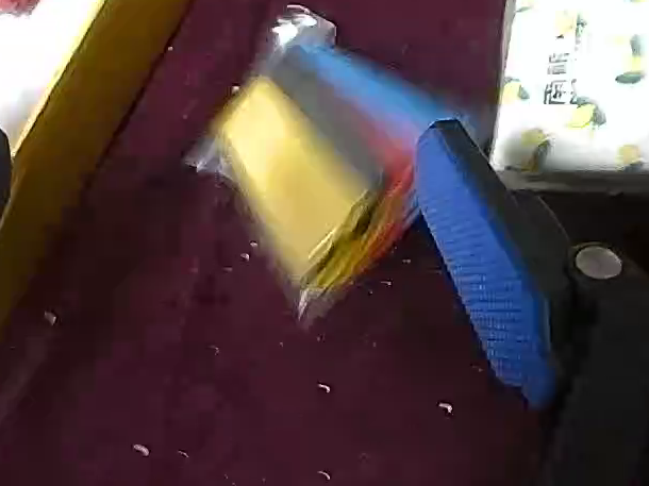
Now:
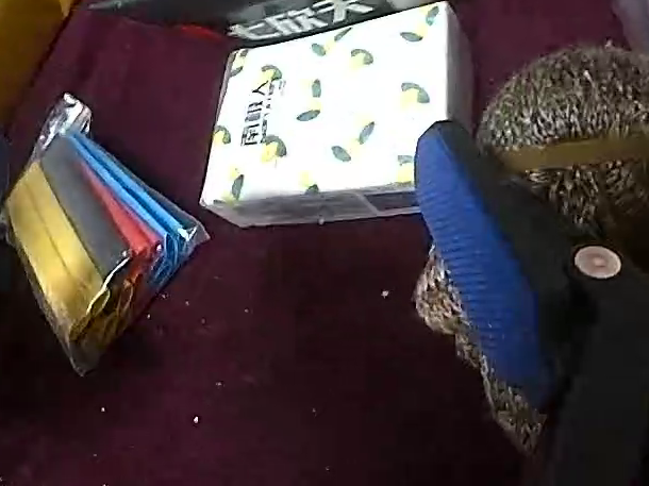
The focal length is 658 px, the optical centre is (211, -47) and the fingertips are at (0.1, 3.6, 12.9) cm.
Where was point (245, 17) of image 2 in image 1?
out of view
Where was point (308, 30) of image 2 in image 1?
out of view
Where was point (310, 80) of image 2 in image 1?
[626, 34]
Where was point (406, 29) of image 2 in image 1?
out of view
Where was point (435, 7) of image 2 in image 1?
out of view
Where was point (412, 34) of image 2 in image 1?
out of view
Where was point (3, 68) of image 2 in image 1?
out of view
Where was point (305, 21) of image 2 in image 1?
out of view
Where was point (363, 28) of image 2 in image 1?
out of view
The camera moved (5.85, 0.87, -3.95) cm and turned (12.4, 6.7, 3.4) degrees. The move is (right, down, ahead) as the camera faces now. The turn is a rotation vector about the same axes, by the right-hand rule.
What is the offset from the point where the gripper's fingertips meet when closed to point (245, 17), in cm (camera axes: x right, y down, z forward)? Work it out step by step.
Same point in image 1: out of view, so can't triangulate
Depth ≈ 19.3 cm
Right of the camera = (x − centre x) × depth / focal length = (245 − 211) × 19.3 / 658 = 1.0 cm
Down from the camera = (y − centre y) × depth / focal length = (17 − (-47)) × 19.3 / 658 = 1.9 cm
Offset = (right, down, depth) − fingertips = (1.0, 1.9, 19.3) − (0.1, 3.6, 12.9) = (0.9, -1.7, 6.4) cm
Between the fingers? no
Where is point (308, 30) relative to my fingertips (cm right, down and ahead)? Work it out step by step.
Same point in image 1: out of view, so can't triangulate
Depth ≈ 19.1 cm
Right of the camera = (x − centre x) × depth / focal length = (308 − 211) × 19.1 / 658 = 2.8 cm
Down from the camera = (y − centre y) × depth / focal length = (30 − (-47)) × 19.1 / 658 = 2.2 cm
Offset = (right, down, depth) − fingertips = (2.8, 2.2, 19.1) − (0.1, 3.6, 12.9) = (2.7, -1.4, 6.2) cm
Between the fingers? no
